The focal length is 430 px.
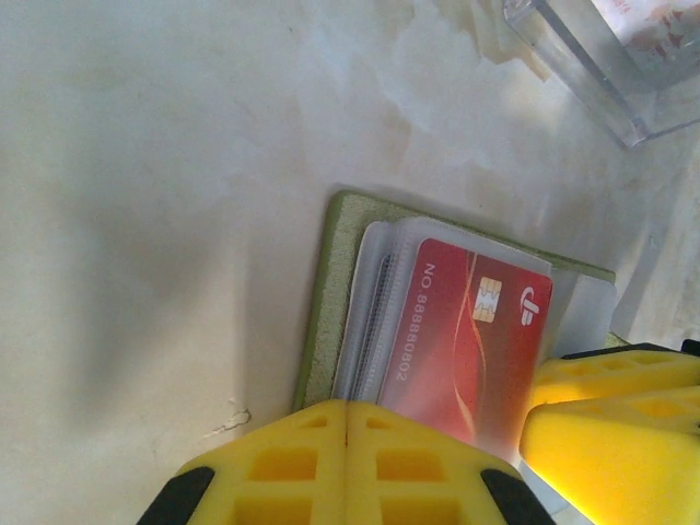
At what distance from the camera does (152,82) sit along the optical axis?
0.068m

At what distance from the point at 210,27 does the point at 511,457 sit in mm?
130

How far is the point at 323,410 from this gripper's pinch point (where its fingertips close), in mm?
11

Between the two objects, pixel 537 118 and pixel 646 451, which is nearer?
pixel 646 451

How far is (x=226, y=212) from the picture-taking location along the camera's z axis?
7.8 cm

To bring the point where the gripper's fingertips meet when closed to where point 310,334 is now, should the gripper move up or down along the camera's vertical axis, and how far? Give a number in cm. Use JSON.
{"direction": "up", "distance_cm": 2.0}

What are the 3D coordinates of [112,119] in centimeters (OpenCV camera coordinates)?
(-3.5, -2.2, 6.5)

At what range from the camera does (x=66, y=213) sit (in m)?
0.063

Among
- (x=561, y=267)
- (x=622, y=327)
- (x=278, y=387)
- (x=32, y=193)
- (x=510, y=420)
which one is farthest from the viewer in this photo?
(x=622, y=327)

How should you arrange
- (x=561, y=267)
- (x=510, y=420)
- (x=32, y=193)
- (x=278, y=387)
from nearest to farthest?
(x=32, y=193) → (x=278, y=387) → (x=510, y=420) → (x=561, y=267)

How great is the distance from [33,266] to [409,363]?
73 mm

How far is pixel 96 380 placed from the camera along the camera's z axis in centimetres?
6.9

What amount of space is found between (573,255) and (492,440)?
8.6 cm

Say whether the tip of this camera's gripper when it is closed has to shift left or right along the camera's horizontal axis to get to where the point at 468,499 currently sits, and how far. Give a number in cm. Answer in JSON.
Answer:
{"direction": "right", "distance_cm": 1.6}

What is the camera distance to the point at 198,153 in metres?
0.074

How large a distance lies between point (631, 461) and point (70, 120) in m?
0.126

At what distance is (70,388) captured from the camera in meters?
0.067

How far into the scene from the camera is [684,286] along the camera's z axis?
0.875 feet

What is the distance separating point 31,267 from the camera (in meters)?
0.061

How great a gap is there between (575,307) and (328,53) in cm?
12.8

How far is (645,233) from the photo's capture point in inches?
8.33

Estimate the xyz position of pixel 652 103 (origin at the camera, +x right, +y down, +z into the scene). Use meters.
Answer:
(0.134, -0.070, 0.184)

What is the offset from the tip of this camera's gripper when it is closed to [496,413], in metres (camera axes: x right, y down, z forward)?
(0.041, 0.006, 0.023)

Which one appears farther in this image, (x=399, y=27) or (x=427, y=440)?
(x=399, y=27)

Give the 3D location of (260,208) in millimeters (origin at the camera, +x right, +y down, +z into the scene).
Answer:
(-16, -11, 82)

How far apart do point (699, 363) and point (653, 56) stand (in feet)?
0.363
